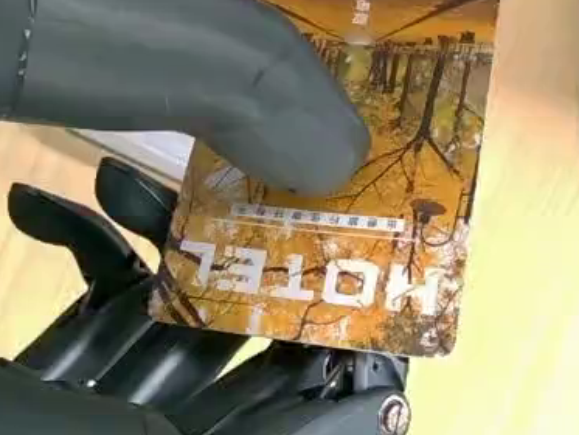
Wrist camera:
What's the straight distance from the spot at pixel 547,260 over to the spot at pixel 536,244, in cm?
1.5 cm.
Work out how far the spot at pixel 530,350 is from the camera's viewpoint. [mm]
401 mm.
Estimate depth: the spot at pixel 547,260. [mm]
401 mm.
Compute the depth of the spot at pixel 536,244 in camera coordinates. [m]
0.395 m.
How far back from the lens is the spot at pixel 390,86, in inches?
4.9 in.
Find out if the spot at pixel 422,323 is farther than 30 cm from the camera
No.
